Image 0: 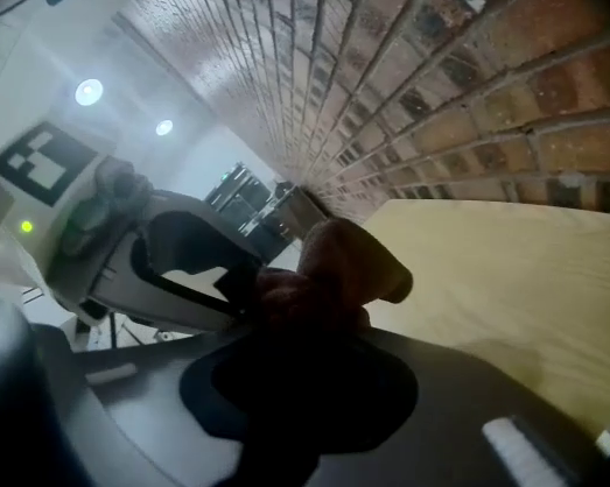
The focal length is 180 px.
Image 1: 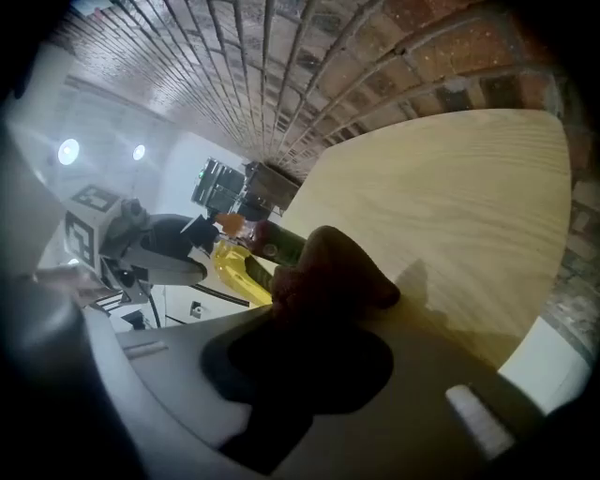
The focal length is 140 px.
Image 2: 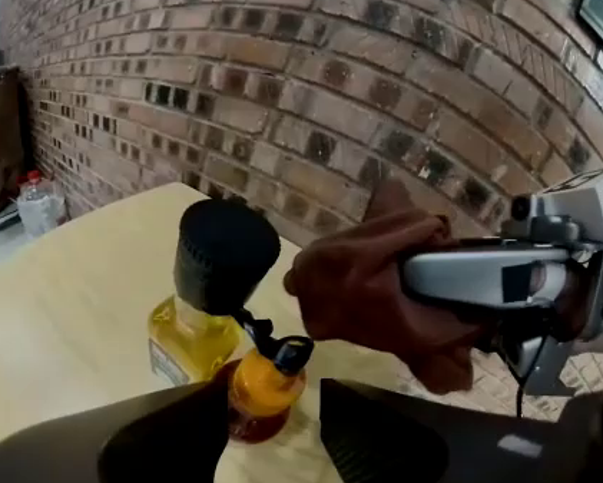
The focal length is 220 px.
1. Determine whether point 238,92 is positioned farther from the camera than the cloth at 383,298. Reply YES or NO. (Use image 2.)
YES
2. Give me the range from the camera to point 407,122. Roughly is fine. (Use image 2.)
Its depth is about 312 mm.
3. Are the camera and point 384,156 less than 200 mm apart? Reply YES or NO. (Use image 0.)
NO
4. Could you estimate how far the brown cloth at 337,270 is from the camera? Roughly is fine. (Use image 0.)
The depth is 105 mm.
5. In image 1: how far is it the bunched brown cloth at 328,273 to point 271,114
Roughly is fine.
Somewhere around 620 mm.
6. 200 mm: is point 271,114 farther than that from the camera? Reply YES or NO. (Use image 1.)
YES
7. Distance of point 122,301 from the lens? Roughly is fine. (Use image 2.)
Depth: 209 mm.
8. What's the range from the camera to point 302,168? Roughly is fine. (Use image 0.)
The camera is 1299 mm from point 302,168.
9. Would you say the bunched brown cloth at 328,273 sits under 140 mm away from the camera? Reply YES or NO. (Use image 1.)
YES
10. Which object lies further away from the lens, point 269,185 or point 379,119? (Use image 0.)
I think point 269,185.
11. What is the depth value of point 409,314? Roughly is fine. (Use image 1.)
Its depth is about 88 mm.
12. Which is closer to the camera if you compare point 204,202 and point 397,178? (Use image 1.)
Looks like point 397,178.
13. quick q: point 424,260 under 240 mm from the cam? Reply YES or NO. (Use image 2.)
YES
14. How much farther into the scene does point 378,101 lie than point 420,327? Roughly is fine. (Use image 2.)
Close to 205 mm.
